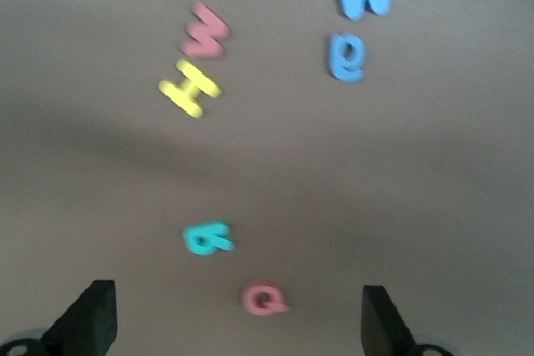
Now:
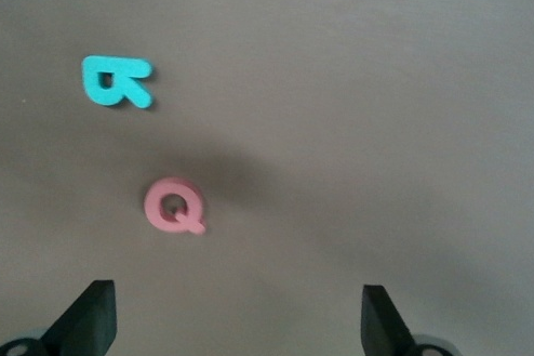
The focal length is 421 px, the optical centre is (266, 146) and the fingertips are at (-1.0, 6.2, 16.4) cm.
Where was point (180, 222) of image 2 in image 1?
[268, 307]
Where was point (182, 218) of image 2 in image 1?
[270, 304]
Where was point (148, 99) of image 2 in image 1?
[232, 244]
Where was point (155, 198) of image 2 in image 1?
[248, 296]
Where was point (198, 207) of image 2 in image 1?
[281, 296]
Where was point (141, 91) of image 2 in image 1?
[226, 242]
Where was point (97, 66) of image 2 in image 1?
[193, 233]
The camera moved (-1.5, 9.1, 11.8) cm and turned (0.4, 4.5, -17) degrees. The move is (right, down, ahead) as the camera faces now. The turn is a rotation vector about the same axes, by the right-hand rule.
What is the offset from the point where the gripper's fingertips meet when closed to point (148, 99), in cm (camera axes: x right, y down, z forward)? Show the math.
Match in image 1: (232, 244)
Lens distortion: small
With the camera's turn undone = (232, 244) rotated by (-0.4, -4.5, 17) degrees = (171, 229)
Parallax in y = 229 - 99 = 130 px
Pixels from centre = 229 - 146 = 83 px
Depth = (focal length * move down - pixels from centre * move ahead) / parallax = (421 * 9.1 - 83 * 11.8) / 130 = (3831.1 - 979.4) / 130 = 2851.7 / 130 = 21.9 cm
Right of the camera = (x - centre x) * depth / focal length = (148 - 266) * 21.9 / 421 = -6.1 cm
Down from the camera = (y - centre y) * depth / focal length = (99 - 146) * 21.9 / 421 = -2.4 cm
Offset = (right, down, depth) - fingertips = (-6.1, -2.4, 21.9) - (-1.0, 6.2, 16.4) = (-5.1, -8.6, 5.5) cm
If I closed now, would that point be between the fingertips? no
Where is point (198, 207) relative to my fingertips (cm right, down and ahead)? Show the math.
Match in image 1: (281, 296)
Lens distortion: small
With the camera's turn undone = (281, 296) rotated by (-0.4, -4.5, 17) degrees = (203, 293)
Parallax in y = 293 - 207 = 86 px
Pixels from centre = 293 - 146 = 147 px
Depth = (focal length * move down - pixels from centre * move ahead) / parallax = (421 * 9.1 - 147 * 11.8) / 86 = (3831.1 - 1734.6) / 86 = 2096.5 / 86 = 24.4 cm
Right of the camera = (x - centre x) * depth / focal length = (198 - 266) * 24.4 / 421 = -3.9 cm
Down from the camera = (y - centre y) * depth / focal length = (207 - 146) * 24.4 / 421 = 3.5 cm
Offset = (right, down, depth) - fingertips = (-3.9, 3.5, 24.4) - (-1.0, 6.2, 16.4) = (-2.9, -2.7, 8.0) cm
If I closed now, would that point be between the fingertips? no
